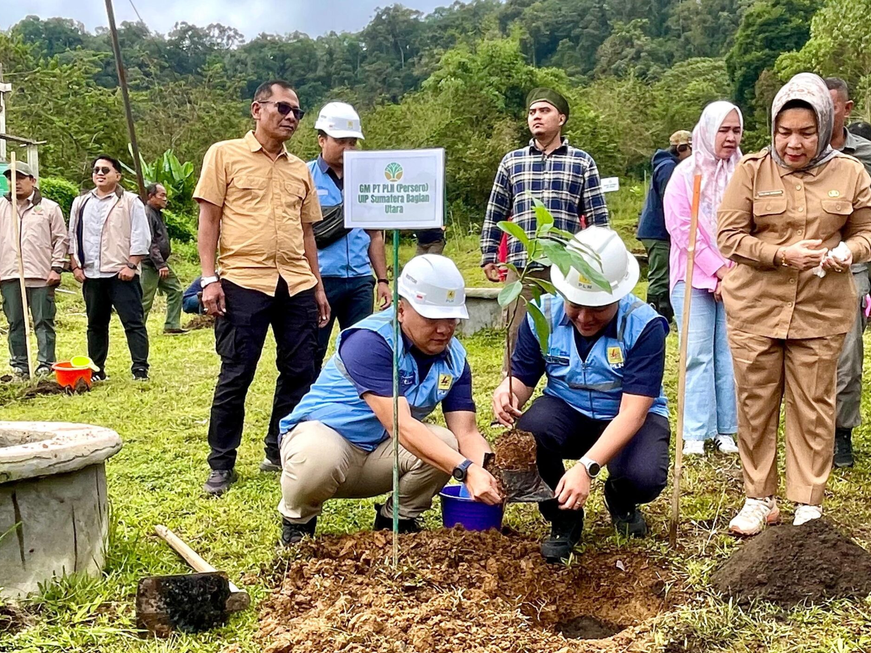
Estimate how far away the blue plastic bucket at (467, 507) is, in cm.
308.2
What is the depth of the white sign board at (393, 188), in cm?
270.1
